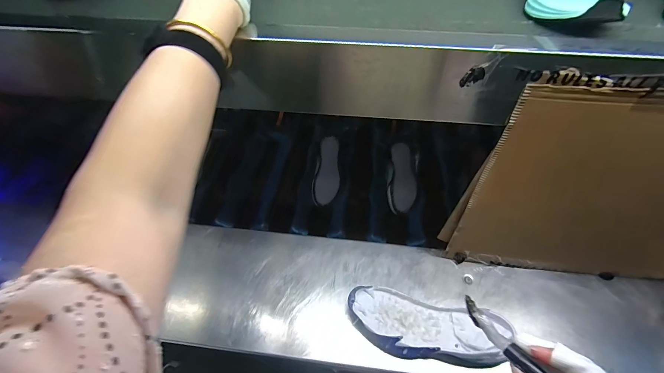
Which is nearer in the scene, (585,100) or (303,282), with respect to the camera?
(585,100)

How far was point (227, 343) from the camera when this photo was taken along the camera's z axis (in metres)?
0.496

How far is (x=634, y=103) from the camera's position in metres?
0.309

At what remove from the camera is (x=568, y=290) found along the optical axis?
547 millimetres

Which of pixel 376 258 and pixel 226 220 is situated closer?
pixel 376 258

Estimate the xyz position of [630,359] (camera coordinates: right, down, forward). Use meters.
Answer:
(0.494, 0.287, 0.477)

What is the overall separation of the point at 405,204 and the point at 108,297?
650mm

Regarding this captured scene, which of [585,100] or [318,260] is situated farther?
[318,260]

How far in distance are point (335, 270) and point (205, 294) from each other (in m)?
0.253

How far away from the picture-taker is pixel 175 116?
0.712 ft

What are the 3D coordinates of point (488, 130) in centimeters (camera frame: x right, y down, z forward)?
(40.7, -14.6, 74.7)

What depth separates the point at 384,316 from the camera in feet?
1.665

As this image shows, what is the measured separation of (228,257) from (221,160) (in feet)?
1.112

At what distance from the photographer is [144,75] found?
0.224 metres

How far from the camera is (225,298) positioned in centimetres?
54.4

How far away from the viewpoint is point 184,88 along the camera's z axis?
23.1 cm

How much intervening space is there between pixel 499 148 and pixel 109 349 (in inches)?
17.02

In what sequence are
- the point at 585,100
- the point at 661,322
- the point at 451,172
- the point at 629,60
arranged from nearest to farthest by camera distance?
the point at 629,60 < the point at 585,100 < the point at 661,322 < the point at 451,172

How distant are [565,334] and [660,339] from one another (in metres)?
0.160

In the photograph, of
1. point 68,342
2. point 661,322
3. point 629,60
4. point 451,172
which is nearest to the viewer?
point 68,342

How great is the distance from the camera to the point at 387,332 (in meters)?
0.489

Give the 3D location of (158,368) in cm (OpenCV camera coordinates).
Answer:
(-9.3, 9.8, 15.5)

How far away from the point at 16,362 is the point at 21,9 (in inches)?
28.91
